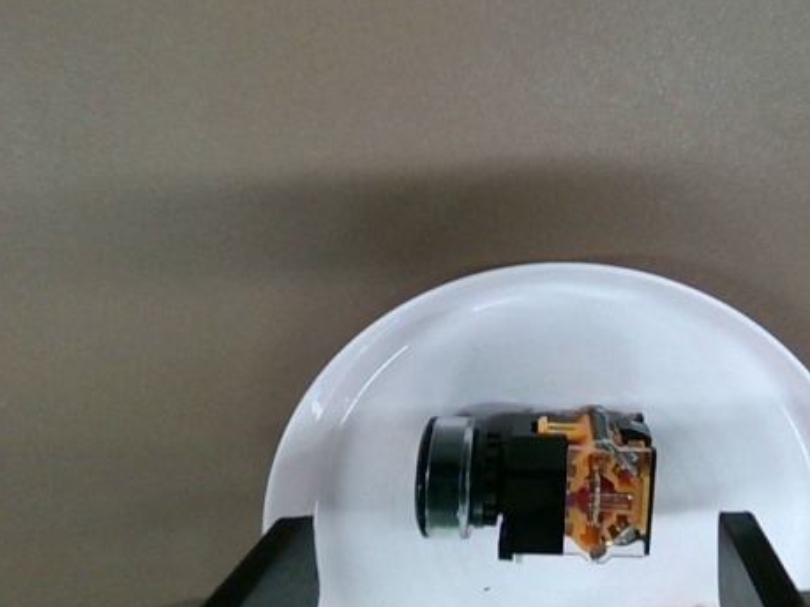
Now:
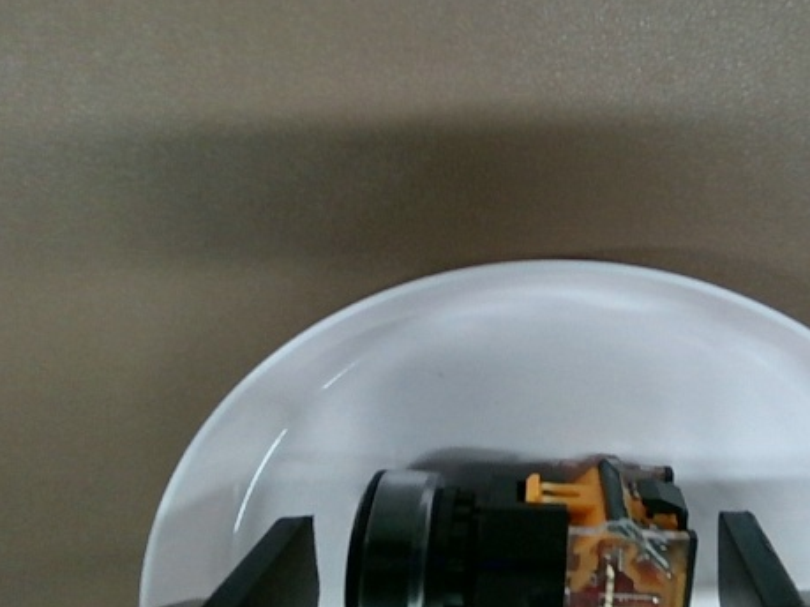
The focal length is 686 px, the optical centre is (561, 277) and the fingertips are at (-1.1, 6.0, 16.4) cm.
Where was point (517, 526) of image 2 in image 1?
[533, 448]
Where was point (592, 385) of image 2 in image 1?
[584, 352]
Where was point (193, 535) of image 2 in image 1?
[300, 472]
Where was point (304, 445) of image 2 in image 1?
[377, 403]
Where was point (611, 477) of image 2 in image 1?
[598, 418]
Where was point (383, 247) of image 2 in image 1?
[433, 258]
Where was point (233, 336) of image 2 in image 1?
[324, 326]
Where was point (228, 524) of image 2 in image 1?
[324, 461]
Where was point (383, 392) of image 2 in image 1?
[434, 362]
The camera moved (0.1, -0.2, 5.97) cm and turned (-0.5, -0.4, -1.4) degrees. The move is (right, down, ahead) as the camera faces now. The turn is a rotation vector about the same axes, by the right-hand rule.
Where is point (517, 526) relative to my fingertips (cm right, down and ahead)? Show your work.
Same point in image 1: (533, 448)
Lens distortion: small
Without the rotation = (533, 448) rotated by (0.5, 0.4, 1.4) degrees = (534, 441)
Parallax in y = 441 − 526 = -85 px
Pixels from centre = 441 − 277 = 164 px
Depth = (focal length × move down − pixels from centre × move ahead) / parallax = (686 × (-0.2) − 164 × 5.97) / (-85) = (-137.2 − 979.08) / (-85) = -1116.28 / (-85) = 13.1 cm
Right of the camera = (x − centre x) × depth / focal length = (517 − 561) × 13.1 / 686 = -0.8 cm
Down from the camera = (y − centre y) × depth / focal length = (526 − 277) × 13.1 / 686 = 4.8 cm
From the fingertips = (right, down, depth) − fingertips = (-0.8, 4.8, 13.1) − (-1.1, 6.0, 16.4) = (0.3, -1.2, -3.3) cm
Between the fingers? maybe
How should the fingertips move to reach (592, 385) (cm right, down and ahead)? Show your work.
Same point in image 1: (584, 352)
Lens distortion: small
Without the rotation = (584, 352) rotated by (0.5, 0.4, 1.4) degrees = (587, 347)
Parallax in y = 347 − 385 = -38 px
Pixels from centre = 347 − 277 = 70 px
Depth = (focal length × move down − pixels from centre × move ahead) / parallax = (686 × (-0.2) − 70 × 5.97) / (-38) = (-137.2 − 417.9) / (-38) = -555.1 / (-38) = 14.6 cm
Right of the camera = (x − centre x) × depth / focal length = (592 − 561) × 14.6 / 686 = 0.7 cm
Down from the camera = (y − centre y) × depth / focal length = (385 − 277) × 14.6 / 686 = 2.3 cm
From the fingertips = (right, down, depth) − fingertips = (0.7, 2.3, 14.6) − (-1.1, 6.0, 16.4) = (1.8, -3.7, -1.8) cm
Between the fingers? no
